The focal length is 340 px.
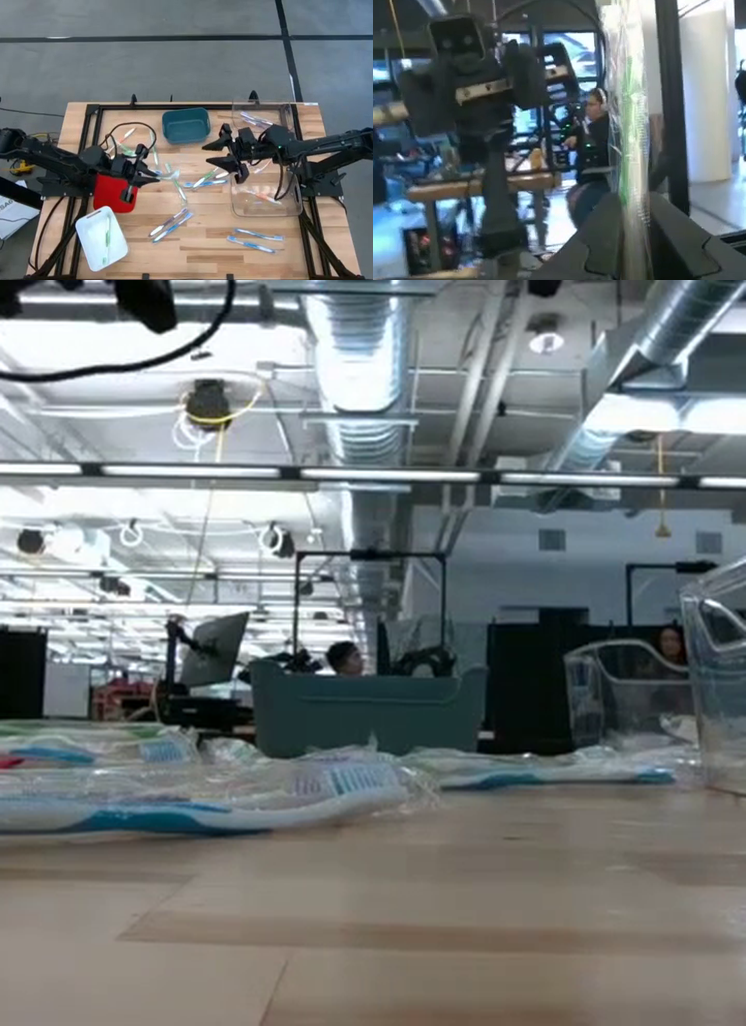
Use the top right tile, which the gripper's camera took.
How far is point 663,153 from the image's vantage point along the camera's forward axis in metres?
0.652

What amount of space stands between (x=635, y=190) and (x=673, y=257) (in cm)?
3.2

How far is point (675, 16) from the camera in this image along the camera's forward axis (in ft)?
2.054

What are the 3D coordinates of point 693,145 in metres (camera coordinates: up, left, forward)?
(-0.080, -1.720, 4.107)

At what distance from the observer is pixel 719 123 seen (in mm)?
4034

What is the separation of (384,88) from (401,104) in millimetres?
19

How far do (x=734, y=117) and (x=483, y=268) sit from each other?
4.181 meters

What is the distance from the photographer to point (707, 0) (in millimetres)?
3869

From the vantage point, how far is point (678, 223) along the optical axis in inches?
3.09

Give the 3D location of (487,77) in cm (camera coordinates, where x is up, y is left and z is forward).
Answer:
(5.6, 6.4, 31.4)

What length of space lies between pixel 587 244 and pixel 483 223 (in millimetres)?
572

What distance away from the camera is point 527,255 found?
25.25 inches

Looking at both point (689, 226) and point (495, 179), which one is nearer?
point (689, 226)

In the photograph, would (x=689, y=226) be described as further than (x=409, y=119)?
No

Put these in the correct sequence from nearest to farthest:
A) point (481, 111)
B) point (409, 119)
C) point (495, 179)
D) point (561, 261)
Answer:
point (561, 261)
point (409, 119)
point (481, 111)
point (495, 179)

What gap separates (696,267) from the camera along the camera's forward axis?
0.061 metres

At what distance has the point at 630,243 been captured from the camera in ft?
0.294

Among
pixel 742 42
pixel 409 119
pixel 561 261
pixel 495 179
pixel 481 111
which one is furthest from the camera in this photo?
pixel 742 42

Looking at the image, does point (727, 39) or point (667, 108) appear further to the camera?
point (727, 39)

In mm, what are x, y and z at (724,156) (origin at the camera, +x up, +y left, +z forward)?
(-212, -2111, 4038)

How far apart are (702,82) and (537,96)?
424.3 centimetres

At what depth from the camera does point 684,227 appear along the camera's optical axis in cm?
7.5
